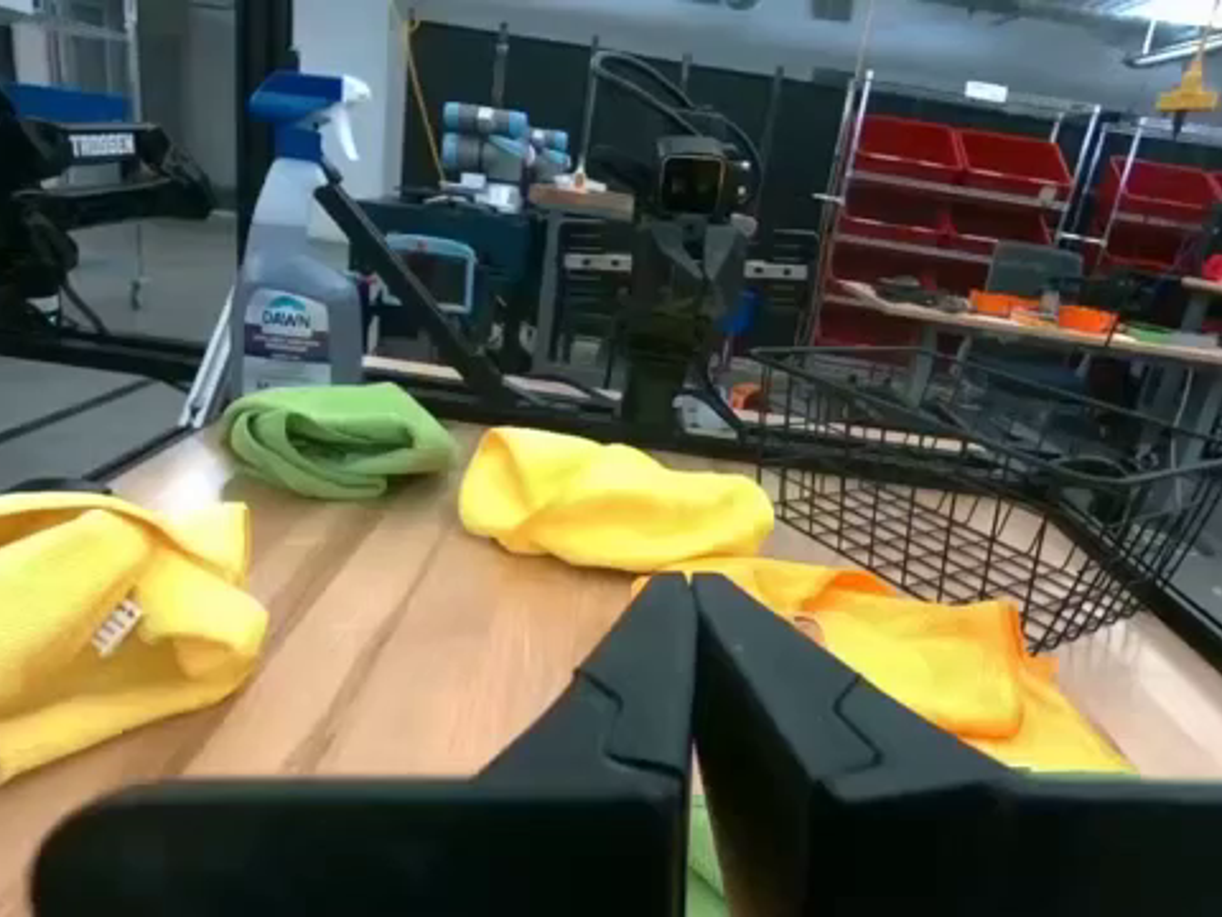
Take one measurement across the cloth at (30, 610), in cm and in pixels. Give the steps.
Actual size ≈ 10.0 cm
Opposite edges: (29, 495), (32, 768)
Apparent size = √((32 - 29)² + (768 - 495)²) = 273 px
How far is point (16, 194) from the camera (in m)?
0.65
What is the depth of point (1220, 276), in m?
3.48
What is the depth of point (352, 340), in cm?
64.1
